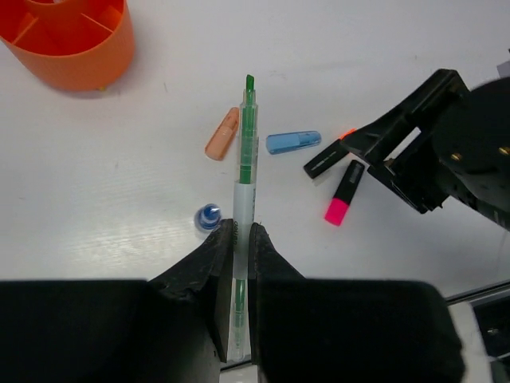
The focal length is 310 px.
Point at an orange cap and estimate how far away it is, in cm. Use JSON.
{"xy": [217, 148], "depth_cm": 43.3}
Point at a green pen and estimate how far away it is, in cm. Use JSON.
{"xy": [249, 139], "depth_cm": 13.5}
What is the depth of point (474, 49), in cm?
57.6
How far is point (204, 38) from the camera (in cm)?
47.9
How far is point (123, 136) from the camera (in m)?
0.424
